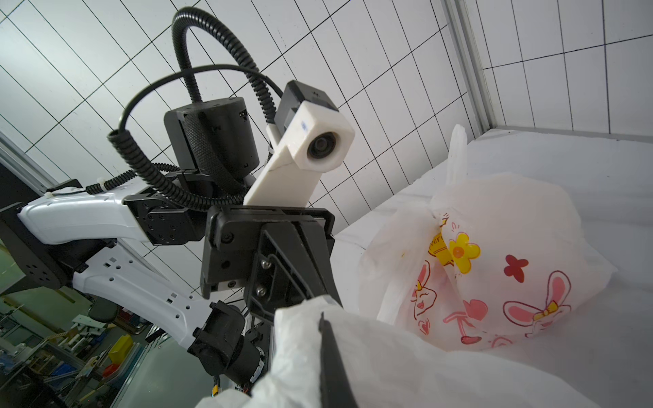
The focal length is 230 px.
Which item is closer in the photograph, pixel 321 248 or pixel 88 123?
pixel 321 248

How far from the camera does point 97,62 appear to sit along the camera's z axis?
1.643 ft

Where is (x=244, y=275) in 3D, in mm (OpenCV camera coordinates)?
(-51, 48, 163)

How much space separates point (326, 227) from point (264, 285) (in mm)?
61

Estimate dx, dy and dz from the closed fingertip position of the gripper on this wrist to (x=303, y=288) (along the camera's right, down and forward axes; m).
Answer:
(-0.009, -0.005, 0.036)

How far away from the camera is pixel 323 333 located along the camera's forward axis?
0.272 feet

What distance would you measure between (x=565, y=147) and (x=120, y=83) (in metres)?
0.920

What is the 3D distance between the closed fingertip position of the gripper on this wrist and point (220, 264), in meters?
0.085

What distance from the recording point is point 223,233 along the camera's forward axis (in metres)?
0.138

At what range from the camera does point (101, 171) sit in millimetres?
577

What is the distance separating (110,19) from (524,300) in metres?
0.824

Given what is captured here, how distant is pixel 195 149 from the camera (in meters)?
0.184

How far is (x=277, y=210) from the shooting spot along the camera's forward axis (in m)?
0.161

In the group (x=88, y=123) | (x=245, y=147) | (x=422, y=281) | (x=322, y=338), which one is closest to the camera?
(x=322, y=338)

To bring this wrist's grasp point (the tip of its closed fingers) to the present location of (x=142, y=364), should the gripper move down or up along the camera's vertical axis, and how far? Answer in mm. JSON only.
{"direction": "down", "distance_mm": 446}

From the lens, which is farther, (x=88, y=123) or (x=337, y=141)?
(x=88, y=123)

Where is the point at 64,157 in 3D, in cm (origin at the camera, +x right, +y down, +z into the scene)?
(-61.9, -10.5, 55.6)

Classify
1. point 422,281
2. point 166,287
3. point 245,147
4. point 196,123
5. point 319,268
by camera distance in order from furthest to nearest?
point 166,287 > point 422,281 > point 245,147 > point 196,123 > point 319,268

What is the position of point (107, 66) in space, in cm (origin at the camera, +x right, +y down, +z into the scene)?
(-46.5, -28.5, 50.5)

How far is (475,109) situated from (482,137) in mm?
75

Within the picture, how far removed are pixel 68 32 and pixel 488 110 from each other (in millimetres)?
1003

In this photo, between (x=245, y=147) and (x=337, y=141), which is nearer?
(x=337, y=141)

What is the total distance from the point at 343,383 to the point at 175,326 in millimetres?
399

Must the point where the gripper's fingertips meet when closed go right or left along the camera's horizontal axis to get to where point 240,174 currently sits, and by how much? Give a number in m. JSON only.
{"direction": "left", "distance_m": 0.068}

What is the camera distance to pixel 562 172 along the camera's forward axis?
1.233 ft

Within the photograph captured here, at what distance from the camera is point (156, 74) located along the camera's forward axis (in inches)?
20.50

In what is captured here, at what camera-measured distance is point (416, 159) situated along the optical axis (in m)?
0.661
